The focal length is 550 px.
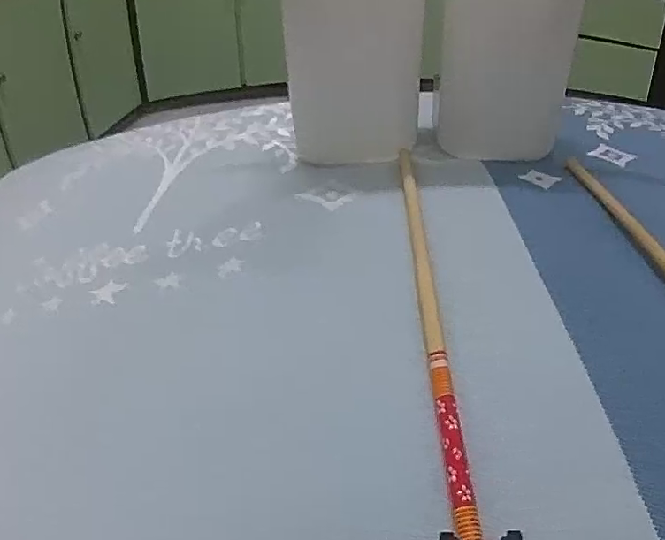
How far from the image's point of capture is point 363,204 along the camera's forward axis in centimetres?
24.9

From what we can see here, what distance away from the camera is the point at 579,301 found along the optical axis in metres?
0.181

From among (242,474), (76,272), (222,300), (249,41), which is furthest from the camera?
(249,41)

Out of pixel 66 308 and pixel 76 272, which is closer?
pixel 66 308

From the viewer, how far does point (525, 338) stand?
0.168 m

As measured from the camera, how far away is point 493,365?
160 mm

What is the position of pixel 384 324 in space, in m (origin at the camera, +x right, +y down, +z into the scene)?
(0.017, 0.018, 0.180)

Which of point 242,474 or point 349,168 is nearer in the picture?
point 242,474

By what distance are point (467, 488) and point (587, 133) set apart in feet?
0.890

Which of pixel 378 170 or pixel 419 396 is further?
pixel 378 170

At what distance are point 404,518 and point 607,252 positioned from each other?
145 mm

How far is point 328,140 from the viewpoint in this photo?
28.1 centimetres

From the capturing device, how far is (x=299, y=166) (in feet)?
0.950

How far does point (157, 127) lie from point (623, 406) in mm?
356

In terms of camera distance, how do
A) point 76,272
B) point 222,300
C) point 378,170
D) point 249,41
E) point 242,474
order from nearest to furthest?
point 242,474
point 222,300
point 76,272
point 378,170
point 249,41

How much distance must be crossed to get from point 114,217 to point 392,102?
15.3 cm

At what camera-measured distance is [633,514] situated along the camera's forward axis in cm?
11.1

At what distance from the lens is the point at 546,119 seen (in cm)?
26.9

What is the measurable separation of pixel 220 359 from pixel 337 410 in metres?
0.047

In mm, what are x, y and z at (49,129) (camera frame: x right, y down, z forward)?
(-970, -521, 1622)

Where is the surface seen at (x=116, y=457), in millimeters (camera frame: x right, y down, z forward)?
(-68, 51, 149)

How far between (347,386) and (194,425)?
0.048m

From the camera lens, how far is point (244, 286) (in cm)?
20.7
